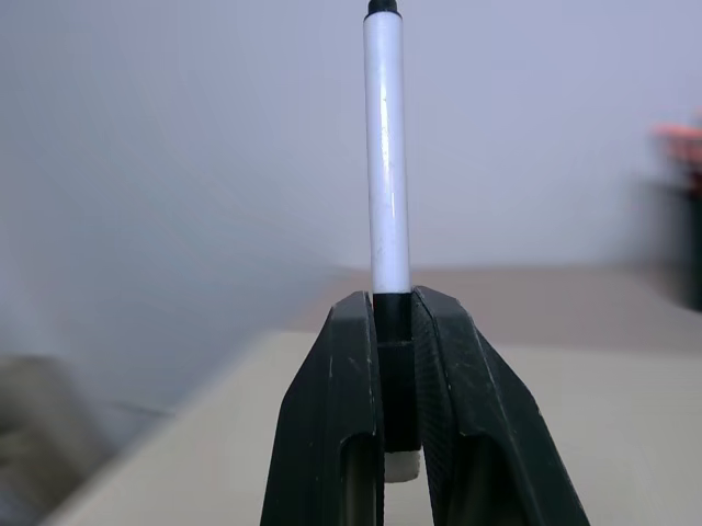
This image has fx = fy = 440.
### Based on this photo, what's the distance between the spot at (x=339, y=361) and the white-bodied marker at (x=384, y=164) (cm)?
5.1 centimeters

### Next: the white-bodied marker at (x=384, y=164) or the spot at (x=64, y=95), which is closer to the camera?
The white-bodied marker at (x=384, y=164)

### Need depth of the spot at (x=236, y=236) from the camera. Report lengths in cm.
76.2 centimeters

